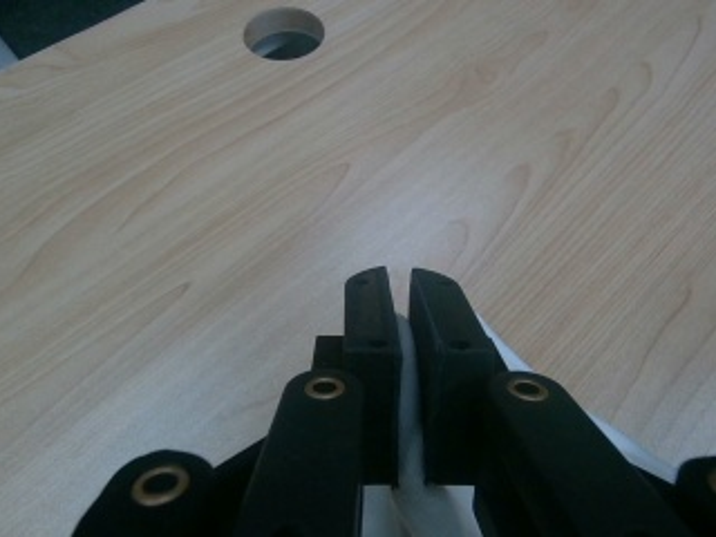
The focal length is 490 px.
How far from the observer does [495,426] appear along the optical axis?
6.5cm

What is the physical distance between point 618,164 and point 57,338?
11.03 inches

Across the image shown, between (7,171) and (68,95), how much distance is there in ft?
0.186

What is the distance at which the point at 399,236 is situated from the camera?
0.753ft

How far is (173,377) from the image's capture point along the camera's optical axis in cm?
19.6

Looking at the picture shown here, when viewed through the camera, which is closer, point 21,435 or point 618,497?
point 618,497

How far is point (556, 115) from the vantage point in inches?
10.58

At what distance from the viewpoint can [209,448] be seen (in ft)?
0.601

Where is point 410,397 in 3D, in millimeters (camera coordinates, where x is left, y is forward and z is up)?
(-9, 86, -23)

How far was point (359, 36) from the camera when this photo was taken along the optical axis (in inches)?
11.66

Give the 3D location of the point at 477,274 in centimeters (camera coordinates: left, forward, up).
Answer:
(-5.4, 22.1, -0.3)

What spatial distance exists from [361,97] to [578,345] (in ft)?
0.561

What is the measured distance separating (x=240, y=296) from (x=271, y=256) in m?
0.024

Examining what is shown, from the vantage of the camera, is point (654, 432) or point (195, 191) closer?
point (654, 432)

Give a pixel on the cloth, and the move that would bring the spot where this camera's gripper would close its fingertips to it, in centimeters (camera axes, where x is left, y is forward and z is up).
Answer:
(410, 385), offset (-0.2, -2.7, -1.3)

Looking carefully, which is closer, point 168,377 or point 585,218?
point 168,377

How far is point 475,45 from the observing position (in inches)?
11.60

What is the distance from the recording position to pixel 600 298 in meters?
0.217
